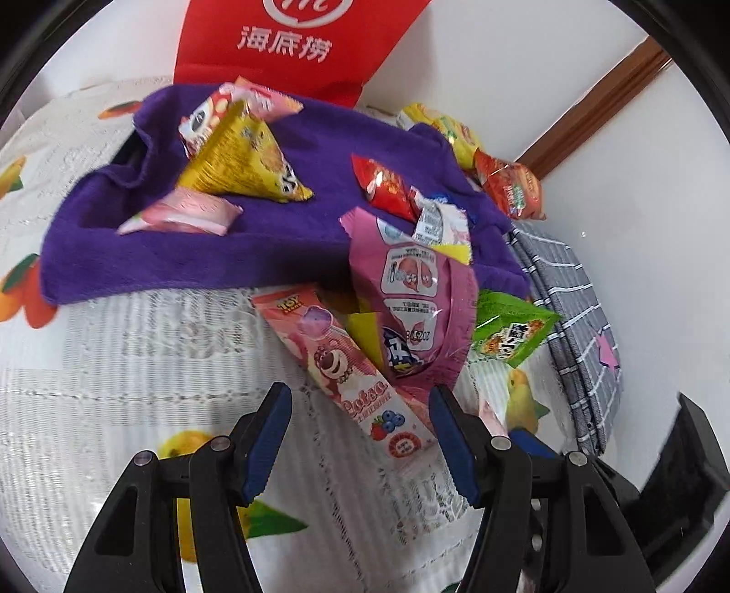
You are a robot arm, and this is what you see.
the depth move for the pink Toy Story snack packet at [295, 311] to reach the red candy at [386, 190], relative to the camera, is farther
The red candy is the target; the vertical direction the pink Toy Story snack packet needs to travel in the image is up.
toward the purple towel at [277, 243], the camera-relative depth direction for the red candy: closer
